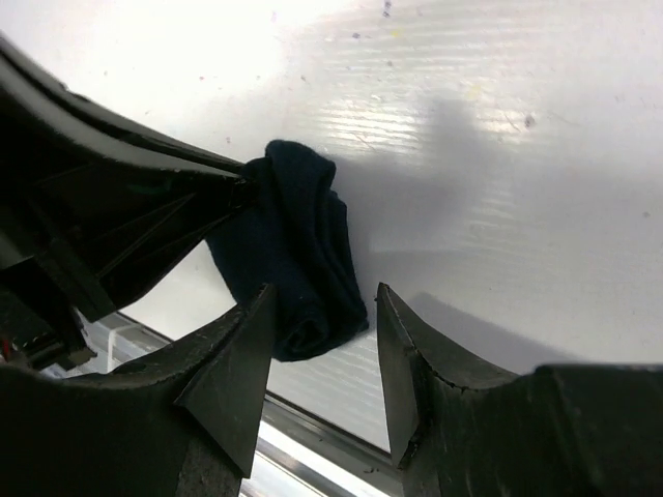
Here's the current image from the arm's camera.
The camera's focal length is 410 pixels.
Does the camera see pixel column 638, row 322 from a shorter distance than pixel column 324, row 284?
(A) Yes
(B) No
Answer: (A) Yes
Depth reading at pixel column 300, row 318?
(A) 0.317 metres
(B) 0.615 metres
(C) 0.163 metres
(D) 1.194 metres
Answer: (C) 0.163 metres
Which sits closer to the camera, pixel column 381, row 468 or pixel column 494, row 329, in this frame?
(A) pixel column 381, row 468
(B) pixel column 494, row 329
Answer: (B) pixel column 494, row 329
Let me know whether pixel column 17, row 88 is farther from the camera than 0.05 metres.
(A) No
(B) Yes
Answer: (B) Yes
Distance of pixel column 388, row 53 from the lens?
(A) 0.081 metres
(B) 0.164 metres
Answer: (B) 0.164 metres
